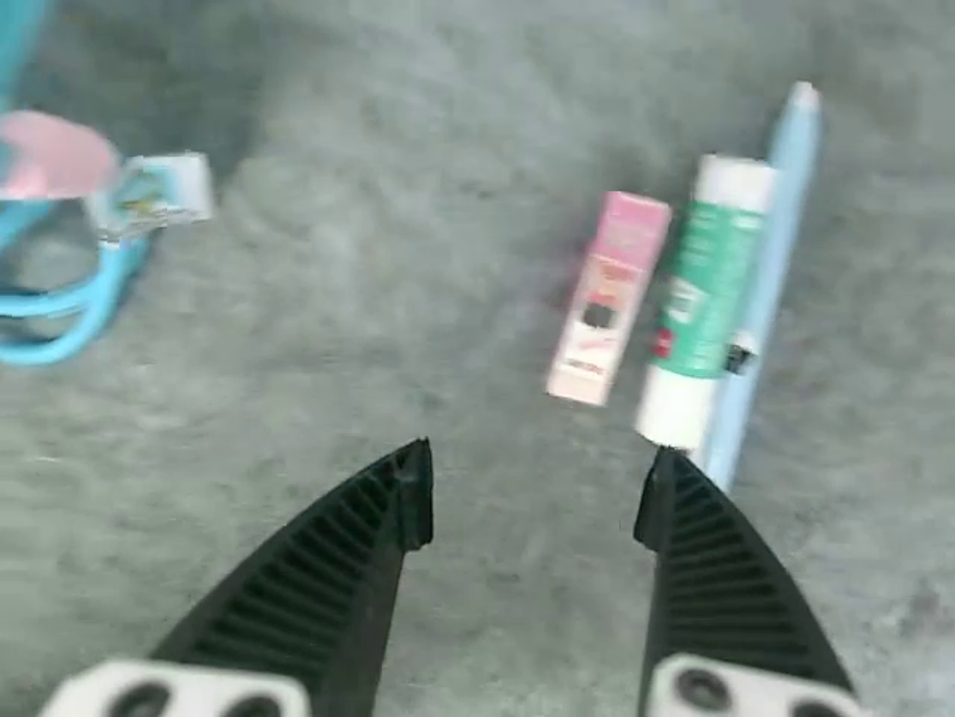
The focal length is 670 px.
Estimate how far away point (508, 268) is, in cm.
19.9
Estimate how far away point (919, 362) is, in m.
0.216
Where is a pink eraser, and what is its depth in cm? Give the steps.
Position in the image: (609, 296)
Edge pixels: (573, 399), (642, 197)
Apparent size = √((642 − 573)² + (399 − 197)²) = 213 px
Real size ≈ 5.9 cm
Distance from the camera = focal length × real size ÷ apparent size = 670 × 5.9 ÷ 213 = 18.6 cm
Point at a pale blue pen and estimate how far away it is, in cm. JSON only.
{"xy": [788, 148], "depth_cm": 18.8}
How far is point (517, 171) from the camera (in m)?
0.192
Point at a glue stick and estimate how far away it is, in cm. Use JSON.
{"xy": [706, 299], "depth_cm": 18.7}
